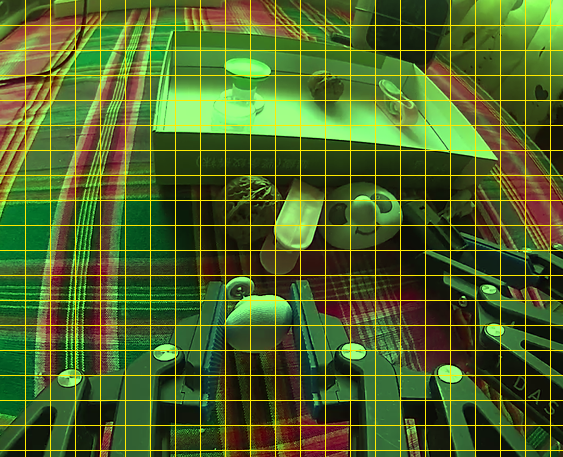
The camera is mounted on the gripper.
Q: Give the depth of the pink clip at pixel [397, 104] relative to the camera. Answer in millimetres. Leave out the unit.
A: 245
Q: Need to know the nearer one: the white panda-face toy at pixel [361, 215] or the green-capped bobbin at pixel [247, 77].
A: white panda-face toy
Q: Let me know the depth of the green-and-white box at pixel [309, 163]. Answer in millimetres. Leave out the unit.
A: 168
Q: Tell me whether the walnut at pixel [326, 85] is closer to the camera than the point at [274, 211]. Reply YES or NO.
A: NO
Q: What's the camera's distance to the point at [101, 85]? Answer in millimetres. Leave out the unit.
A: 209
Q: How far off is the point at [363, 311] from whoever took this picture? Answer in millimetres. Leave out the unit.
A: 148
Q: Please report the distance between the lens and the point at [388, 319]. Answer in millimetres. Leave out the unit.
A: 148
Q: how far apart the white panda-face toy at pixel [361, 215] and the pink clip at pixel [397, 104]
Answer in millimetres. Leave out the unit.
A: 145
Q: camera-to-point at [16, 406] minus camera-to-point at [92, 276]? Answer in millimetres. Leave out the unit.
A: -45
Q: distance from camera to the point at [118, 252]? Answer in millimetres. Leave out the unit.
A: 136
